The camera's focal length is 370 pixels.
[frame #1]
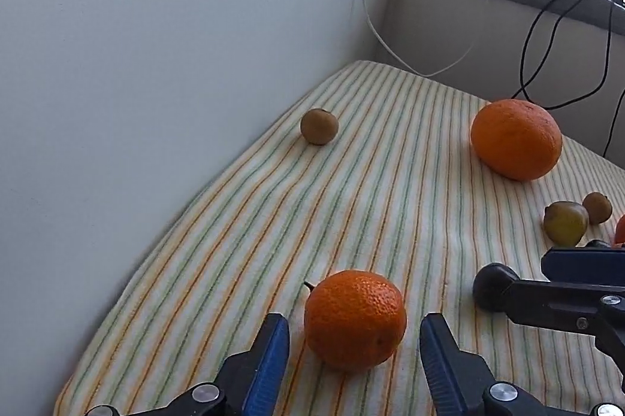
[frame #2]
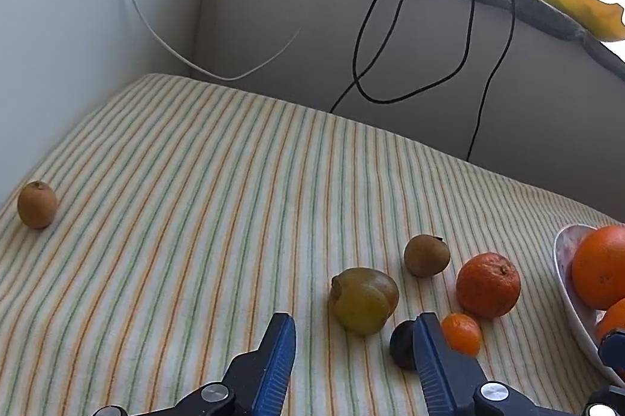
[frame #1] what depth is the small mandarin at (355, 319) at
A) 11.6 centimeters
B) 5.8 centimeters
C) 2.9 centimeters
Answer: A
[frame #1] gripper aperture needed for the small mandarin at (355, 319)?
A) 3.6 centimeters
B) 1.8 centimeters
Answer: A
